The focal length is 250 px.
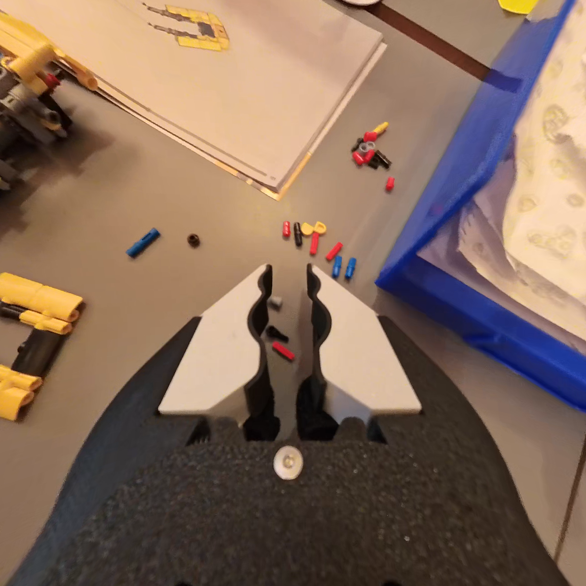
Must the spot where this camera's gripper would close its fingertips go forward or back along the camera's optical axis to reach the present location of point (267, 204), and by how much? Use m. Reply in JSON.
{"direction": "forward", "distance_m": 0.026}

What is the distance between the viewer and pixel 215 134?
7.27 inches

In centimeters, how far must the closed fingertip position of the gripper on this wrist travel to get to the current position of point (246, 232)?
4.6

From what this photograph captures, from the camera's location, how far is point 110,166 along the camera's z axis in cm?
17.1

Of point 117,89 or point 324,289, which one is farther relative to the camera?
point 117,89

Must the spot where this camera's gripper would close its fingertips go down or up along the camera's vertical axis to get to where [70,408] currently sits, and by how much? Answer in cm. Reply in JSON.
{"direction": "down", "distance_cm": 8.0}

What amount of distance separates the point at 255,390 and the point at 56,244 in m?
0.174

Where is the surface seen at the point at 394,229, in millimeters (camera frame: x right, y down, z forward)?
(76, -47, 185)

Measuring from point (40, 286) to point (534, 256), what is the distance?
26.6 cm

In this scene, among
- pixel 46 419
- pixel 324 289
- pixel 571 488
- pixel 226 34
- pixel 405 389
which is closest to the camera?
pixel 405 389

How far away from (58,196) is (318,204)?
0.576ft

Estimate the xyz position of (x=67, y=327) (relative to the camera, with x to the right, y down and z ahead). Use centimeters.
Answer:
(-13.1, 2.0, 14.4)

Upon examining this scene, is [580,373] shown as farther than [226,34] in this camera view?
No

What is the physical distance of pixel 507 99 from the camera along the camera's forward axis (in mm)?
97

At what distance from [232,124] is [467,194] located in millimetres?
177

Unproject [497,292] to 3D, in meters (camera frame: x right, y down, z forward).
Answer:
(0.113, 0.000, 0.136)

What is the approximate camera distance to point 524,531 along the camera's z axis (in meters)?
0.044

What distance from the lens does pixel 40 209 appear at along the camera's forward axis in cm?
16.0

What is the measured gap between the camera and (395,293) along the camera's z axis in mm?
143

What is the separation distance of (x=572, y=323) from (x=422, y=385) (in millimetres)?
127

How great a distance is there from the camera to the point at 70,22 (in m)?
0.184

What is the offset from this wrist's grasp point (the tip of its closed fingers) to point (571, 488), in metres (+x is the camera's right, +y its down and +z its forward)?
(0.180, 0.141, 0.006)

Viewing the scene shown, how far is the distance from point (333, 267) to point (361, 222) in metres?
0.044

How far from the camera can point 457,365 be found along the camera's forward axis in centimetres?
16.8

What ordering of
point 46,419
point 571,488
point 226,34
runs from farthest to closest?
point 226,34
point 571,488
point 46,419

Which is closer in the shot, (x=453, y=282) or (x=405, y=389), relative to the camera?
(x=405, y=389)

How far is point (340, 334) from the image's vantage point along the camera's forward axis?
0.086 meters
